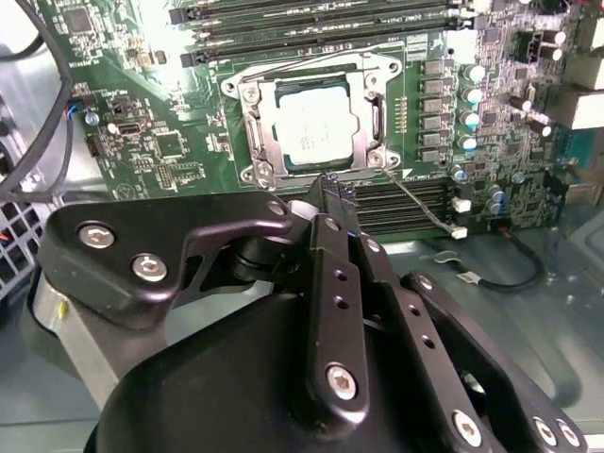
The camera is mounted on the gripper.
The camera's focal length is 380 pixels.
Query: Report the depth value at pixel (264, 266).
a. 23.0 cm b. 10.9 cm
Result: b
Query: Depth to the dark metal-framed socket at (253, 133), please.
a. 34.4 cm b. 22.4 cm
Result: b
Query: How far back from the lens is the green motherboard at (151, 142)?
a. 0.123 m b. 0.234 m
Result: b
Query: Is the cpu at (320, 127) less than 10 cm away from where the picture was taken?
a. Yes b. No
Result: b
